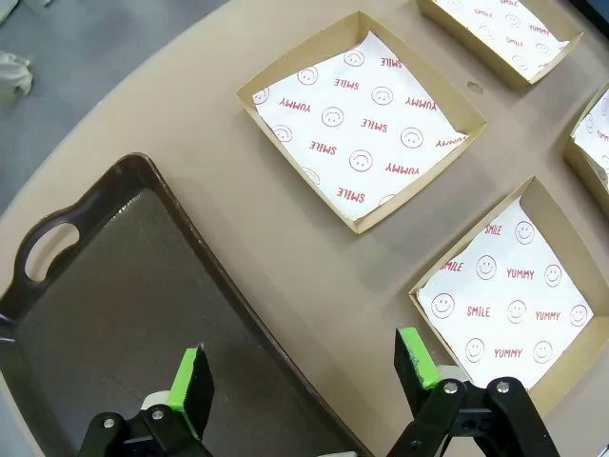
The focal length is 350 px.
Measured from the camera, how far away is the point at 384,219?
0.24 m

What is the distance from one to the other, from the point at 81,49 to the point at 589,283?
5.284 ft

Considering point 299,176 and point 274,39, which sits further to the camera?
point 274,39

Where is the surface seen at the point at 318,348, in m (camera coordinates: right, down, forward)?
(0.010, 0.082, 0.235)

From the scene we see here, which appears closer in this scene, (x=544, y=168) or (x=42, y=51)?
(x=544, y=168)

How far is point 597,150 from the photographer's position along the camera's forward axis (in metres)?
0.22

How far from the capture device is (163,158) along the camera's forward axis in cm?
27.3

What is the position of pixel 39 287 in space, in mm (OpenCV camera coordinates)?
(-263, 54, 268)

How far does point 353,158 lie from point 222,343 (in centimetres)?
16.8

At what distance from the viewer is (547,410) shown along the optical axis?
7.24 inches

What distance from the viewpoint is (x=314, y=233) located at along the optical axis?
24.8 centimetres

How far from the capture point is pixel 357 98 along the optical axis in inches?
10.29

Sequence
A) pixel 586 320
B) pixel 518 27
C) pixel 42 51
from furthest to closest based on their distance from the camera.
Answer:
pixel 42 51 > pixel 518 27 > pixel 586 320

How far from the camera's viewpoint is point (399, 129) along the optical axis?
0.25 meters

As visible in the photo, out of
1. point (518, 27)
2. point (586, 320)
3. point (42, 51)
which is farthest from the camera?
point (42, 51)

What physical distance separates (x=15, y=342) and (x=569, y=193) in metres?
0.56

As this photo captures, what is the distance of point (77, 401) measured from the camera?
0.801 ft

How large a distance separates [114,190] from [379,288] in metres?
0.23

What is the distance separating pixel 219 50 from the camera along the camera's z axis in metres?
0.29

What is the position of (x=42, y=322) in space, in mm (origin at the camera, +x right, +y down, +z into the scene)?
(-258, 88, 261)

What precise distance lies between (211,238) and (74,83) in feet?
4.06

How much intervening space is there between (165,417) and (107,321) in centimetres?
21.5

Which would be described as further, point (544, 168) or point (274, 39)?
point (274, 39)
